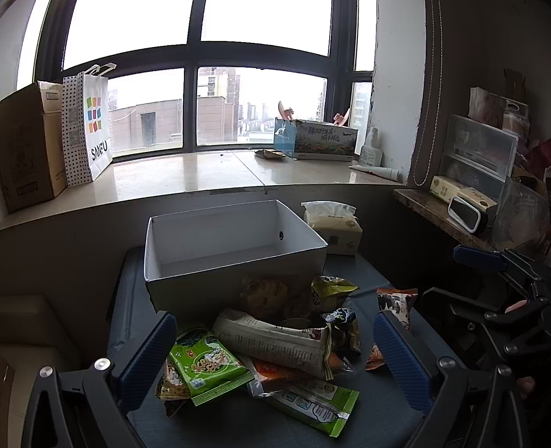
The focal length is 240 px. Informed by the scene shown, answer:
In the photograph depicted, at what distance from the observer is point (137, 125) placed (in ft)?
2.894

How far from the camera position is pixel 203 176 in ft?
2.172

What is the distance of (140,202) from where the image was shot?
1.657 ft

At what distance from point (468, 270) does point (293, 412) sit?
1.301m

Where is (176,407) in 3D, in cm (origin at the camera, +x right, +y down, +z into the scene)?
(-12.4, 22.3, 21.0)

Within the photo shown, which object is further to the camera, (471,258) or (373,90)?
(373,90)

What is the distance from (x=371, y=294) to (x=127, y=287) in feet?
1.675

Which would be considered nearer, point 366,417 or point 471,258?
point 471,258

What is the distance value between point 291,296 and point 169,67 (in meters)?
1.023

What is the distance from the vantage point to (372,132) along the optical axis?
0.863 meters

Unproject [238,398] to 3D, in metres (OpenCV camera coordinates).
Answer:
(-0.049, 0.228, 0.250)

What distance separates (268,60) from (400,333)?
115.8 centimetres

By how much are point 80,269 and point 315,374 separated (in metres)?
0.656

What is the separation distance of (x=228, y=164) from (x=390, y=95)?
693 millimetres

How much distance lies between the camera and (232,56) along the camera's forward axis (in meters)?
0.854

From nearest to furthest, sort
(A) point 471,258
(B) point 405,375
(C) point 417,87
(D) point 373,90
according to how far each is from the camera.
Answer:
(B) point 405,375 < (A) point 471,258 < (C) point 417,87 < (D) point 373,90

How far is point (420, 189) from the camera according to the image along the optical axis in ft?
2.601

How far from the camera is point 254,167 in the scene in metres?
0.758

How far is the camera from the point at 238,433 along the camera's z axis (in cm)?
20.3

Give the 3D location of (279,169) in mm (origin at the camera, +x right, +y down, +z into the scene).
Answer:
(13, -181, 773)

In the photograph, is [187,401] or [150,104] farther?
[150,104]

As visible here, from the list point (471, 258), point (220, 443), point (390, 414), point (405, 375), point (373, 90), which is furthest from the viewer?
point (373, 90)

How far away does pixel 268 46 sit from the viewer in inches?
34.41
